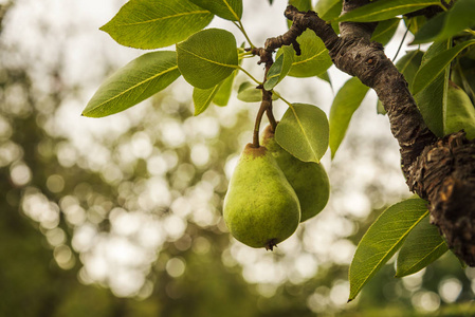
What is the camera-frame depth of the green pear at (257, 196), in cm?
106.3
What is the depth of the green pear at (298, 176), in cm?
110.8
